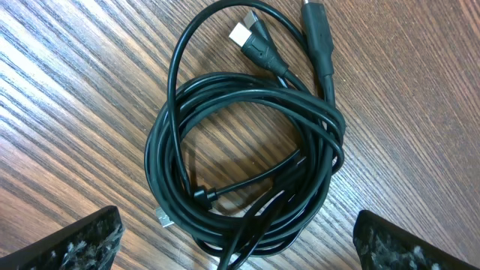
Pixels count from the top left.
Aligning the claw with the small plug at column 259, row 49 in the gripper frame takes 1.0 cm to the right and 5.8 cm up.
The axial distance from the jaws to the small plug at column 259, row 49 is 4.9 cm.
